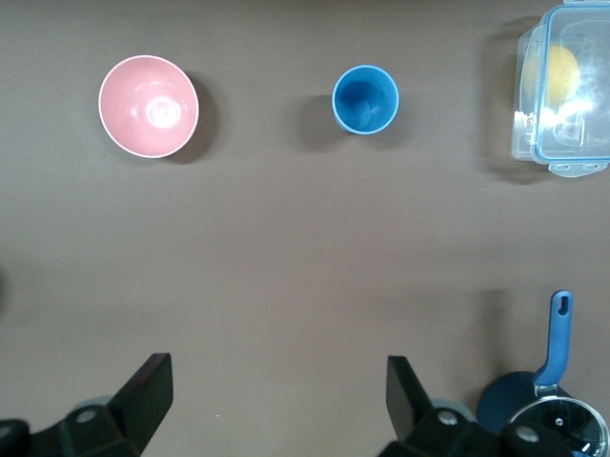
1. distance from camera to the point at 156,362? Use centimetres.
approx. 13.7 cm
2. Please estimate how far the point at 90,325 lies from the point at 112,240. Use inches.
approx. 5.9 in
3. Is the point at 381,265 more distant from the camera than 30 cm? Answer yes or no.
yes
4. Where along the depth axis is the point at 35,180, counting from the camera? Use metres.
approx. 0.564 m
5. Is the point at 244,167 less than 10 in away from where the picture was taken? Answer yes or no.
no
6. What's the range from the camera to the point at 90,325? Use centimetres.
approx. 60.2 cm
